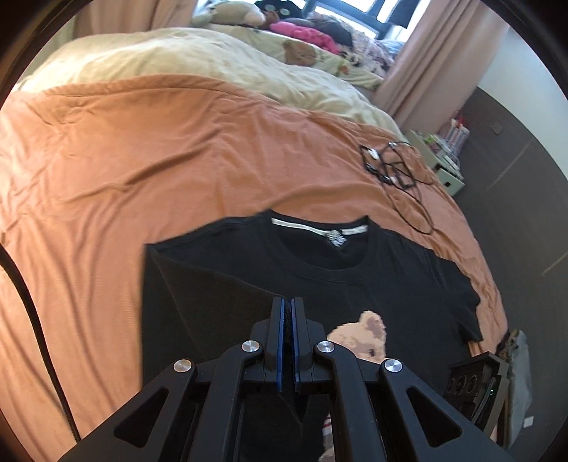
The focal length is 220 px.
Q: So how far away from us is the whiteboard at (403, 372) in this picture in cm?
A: I'd need a view that shows the whiteboard, and this one doesn't.
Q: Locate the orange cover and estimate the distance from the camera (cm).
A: (170, 149), 31.3 cm
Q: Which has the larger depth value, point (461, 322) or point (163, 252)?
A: point (461, 322)
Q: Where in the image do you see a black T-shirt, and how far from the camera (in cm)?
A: (398, 284), 32.1 cm
